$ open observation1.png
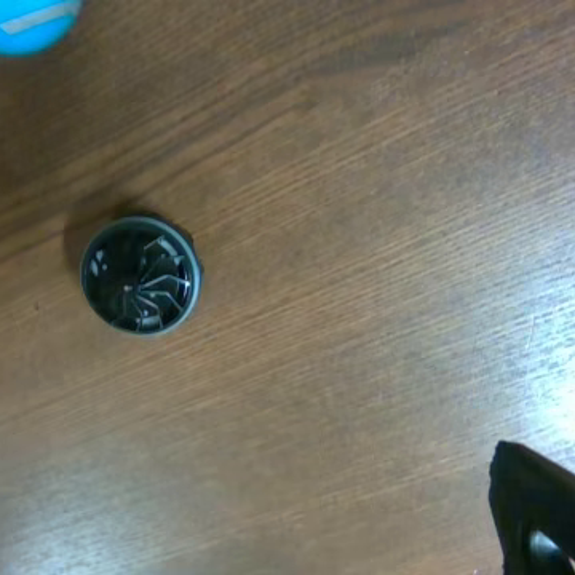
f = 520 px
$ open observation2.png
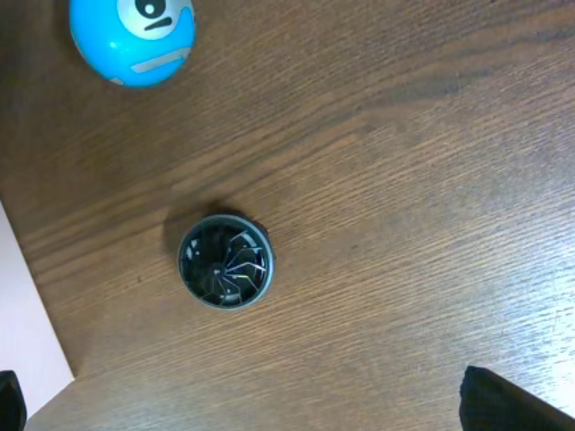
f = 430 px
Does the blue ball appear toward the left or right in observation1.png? left
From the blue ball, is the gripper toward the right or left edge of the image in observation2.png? right
